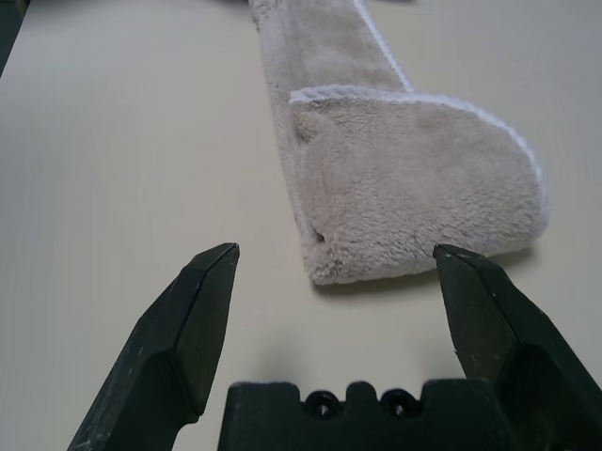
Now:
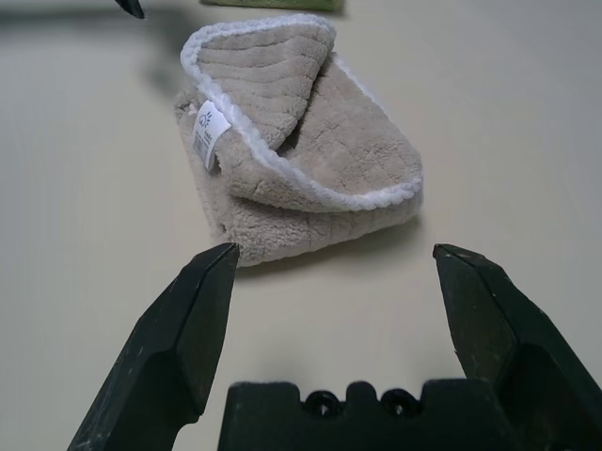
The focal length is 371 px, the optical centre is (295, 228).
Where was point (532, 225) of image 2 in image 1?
out of view
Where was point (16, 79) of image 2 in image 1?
[103, 69]
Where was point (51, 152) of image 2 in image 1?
[132, 143]
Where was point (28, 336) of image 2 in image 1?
[108, 331]
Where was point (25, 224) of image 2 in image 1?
[107, 214]
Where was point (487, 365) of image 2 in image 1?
on the gripper
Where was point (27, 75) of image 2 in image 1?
[113, 65]
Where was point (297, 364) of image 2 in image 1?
hidden
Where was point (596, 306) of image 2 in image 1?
out of view
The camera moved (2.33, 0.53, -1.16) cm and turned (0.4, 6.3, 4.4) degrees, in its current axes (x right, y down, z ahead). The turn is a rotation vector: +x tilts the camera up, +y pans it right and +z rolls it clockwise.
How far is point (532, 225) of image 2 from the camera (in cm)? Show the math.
In image 1: out of view, so can't triangulate
Estimated depth ~ 26.1 cm
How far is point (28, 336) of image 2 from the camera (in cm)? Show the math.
In image 1: (108, 331)
Lens distortion: small
Without the rotation = (108, 331) rotated by (-0.4, -6.3, -4.4) degrees = (63, 357)
Parallax in x = 63 - 28 = 35 px
Pixels from centre = 63 - 295 = -232 px
Depth = (focal length * move right - pixels from centre * move ahead) / parallax = (371 * 2.33 - (-232) * (-1.16)) / 35 = (864.43 - 269.12) / 35 = 595.31 / 35 = 17.0 cm
